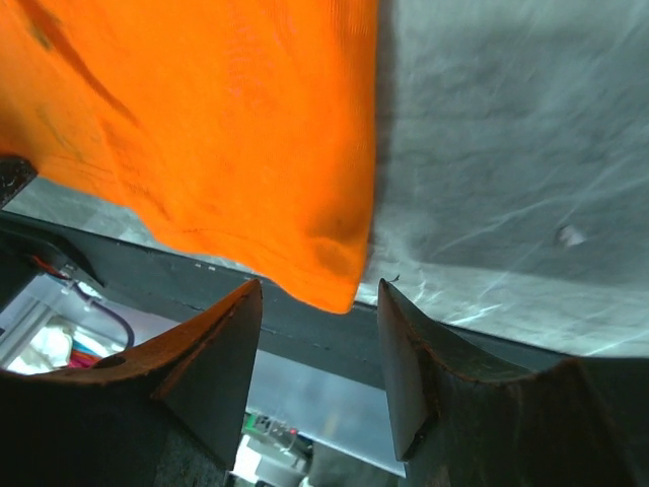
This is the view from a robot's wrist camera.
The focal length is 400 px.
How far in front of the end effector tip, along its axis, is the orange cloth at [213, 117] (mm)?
29 mm
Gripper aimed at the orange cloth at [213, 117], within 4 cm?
nope
